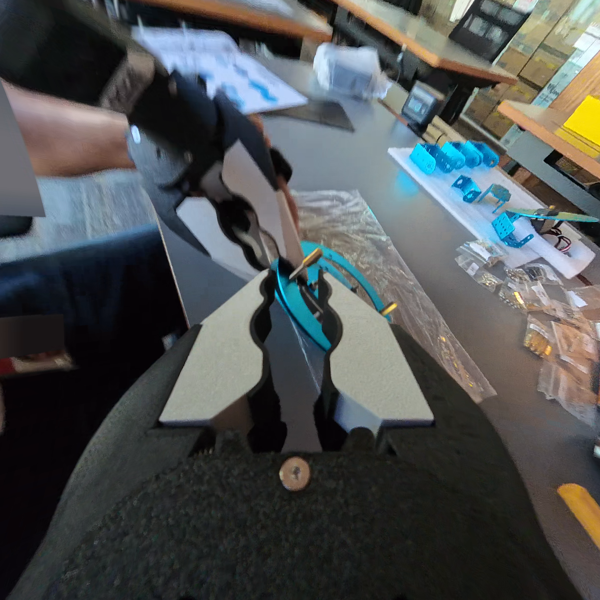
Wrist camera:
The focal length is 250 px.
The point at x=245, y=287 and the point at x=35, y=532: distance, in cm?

Best guess: 31.7 cm.

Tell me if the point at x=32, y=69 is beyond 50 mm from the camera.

yes

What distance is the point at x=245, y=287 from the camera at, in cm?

I'd estimate 11.7 cm.

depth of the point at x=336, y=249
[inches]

The camera is 12.1 in from the point at x=336, y=249.

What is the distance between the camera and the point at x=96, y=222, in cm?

It's 112.7 cm away.

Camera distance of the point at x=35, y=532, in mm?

224 mm.

